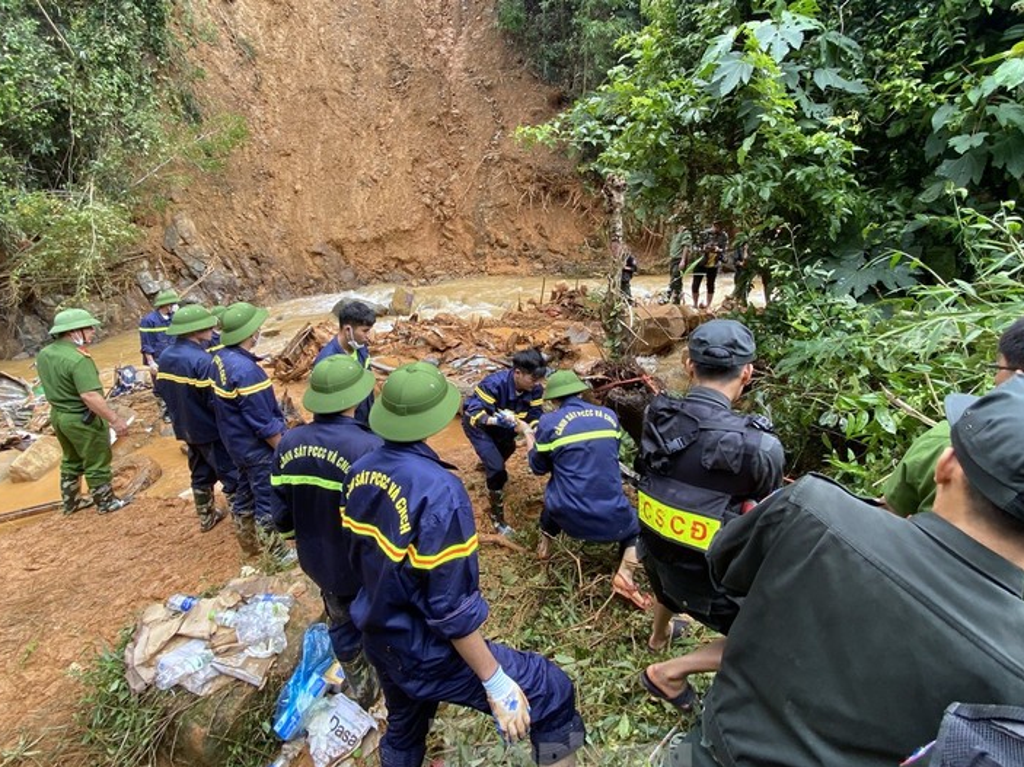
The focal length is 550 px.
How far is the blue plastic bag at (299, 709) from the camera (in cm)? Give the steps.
Edge pixels: (317, 672), (278, 739)
Real size ≈ 37.2 cm
Size in the image = √((317 - 278)² + (739 - 672)²) = 78 px
Depth = focal length × real size / size in the image = 550 × 37.2 / 78 = 262.3 cm
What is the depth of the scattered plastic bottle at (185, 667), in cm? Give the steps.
Edge pixels: (155, 673), (216, 673)
Real size ≈ 29.4 cm
Size in the image = 216 - 155 = 61 px
Depth = focal length × real size / size in the image = 550 × 29.4 / 61 = 265.1 cm
